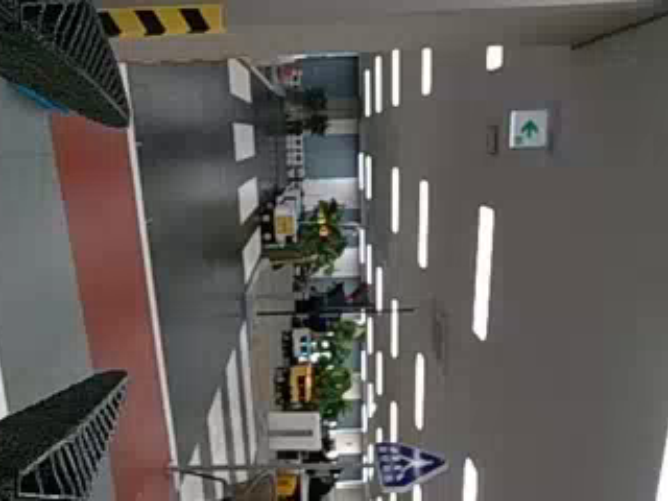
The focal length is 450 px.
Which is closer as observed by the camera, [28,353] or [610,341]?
[28,353]

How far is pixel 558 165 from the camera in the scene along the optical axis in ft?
9.68

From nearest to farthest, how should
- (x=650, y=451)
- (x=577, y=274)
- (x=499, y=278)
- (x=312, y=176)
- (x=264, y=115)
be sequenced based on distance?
(x=650, y=451), (x=577, y=274), (x=499, y=278), (x=264, y=115), (x=312, y=176)

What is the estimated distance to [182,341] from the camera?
381.7cm

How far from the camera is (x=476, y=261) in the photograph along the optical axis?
450.9 cm

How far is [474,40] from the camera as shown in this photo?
98.06 inches

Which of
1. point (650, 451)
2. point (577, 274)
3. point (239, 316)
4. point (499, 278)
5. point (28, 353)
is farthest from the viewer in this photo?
point (239, 316)

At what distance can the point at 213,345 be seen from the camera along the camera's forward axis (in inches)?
190.34

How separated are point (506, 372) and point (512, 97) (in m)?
2.26

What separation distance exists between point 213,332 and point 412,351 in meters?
3.92

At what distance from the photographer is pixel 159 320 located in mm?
3284

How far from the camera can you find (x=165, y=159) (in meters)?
3.59

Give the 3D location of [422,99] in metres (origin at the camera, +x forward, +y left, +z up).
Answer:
(6.583, -1.274, 2.190)

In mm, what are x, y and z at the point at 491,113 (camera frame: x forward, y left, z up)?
(4062, -1392, 1214)

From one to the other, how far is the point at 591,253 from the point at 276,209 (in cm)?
705.3

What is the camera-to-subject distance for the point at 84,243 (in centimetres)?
225.7

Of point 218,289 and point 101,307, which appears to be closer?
point 101,307

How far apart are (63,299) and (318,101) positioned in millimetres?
12665

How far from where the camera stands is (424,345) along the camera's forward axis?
267.66 inches

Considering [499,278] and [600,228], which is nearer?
[600,228]

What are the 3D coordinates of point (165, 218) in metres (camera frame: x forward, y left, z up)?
(3.521, 1.335, 0.258)

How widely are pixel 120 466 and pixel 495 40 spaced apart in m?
3.21

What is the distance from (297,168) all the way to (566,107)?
38.489ft
